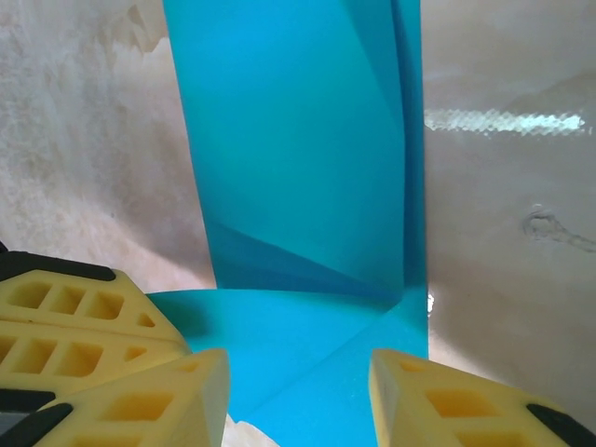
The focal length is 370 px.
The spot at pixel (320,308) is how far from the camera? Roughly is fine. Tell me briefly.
Somewhere near 13 cm.
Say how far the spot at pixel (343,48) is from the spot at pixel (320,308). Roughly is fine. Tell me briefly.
I get 8 cm.
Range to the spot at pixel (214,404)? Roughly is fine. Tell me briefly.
Looks like 8 cm.
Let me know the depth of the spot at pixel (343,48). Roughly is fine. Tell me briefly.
Maybe 10 cm.
